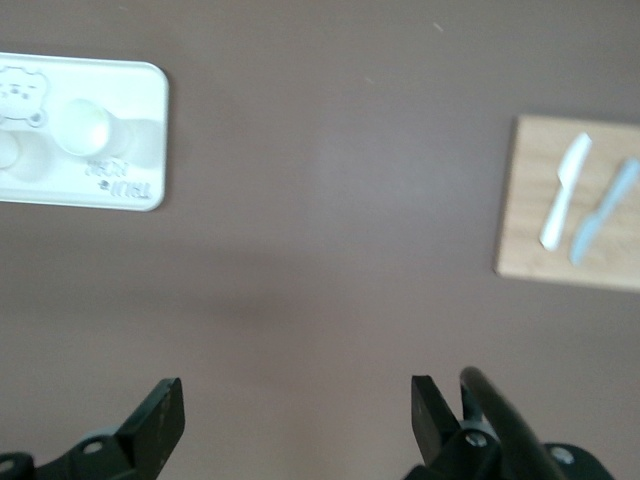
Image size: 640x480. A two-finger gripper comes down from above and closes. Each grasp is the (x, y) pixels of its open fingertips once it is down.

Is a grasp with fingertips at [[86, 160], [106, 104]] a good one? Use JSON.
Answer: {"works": true}

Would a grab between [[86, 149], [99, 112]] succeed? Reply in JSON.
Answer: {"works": false, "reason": "too_narrow"}

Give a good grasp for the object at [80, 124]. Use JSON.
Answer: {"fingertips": [[81, 158], [101, 102]]}

